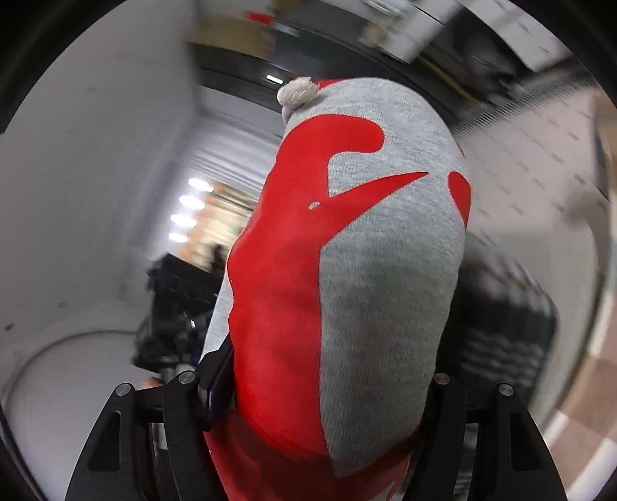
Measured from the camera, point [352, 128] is 0.08 m away.
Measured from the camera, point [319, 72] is 1.28 m away.
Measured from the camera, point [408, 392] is 0.06 m away.
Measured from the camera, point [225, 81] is 1.78 m away.
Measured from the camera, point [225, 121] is 2.61 m away.
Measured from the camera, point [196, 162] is 2.66 m away.
